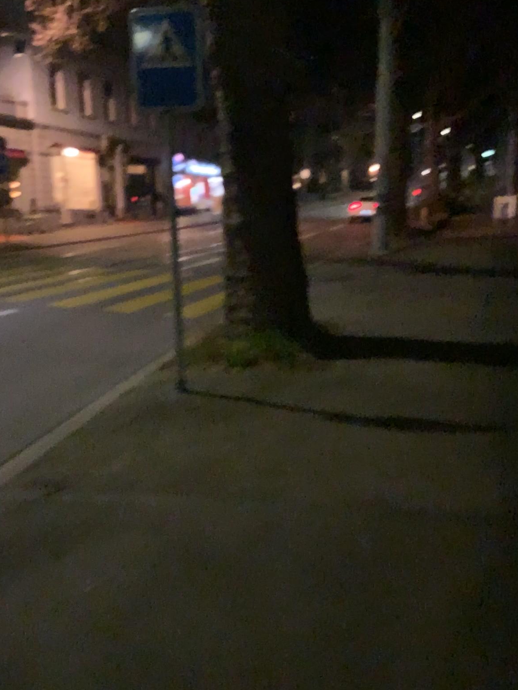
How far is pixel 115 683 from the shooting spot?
240 cm

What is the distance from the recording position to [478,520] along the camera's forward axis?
345cm

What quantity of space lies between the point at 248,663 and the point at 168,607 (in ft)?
1.62

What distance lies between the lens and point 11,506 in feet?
12.9

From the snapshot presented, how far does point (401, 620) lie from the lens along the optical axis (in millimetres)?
2678

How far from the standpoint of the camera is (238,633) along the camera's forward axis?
8.68 ft

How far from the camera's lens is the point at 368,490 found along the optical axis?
390 cm

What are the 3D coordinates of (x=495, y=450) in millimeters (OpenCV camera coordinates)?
(1445, 650, 4358)

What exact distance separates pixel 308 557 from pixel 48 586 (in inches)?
44.4

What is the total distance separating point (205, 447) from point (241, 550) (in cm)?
150

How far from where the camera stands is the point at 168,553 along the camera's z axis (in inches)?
129

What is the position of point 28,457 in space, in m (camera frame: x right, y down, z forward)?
(-1.51, 0.74, 4.70)

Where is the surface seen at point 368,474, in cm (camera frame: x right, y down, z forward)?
(64, 75, 415)

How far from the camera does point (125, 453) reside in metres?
4.67

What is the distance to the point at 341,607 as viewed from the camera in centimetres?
278
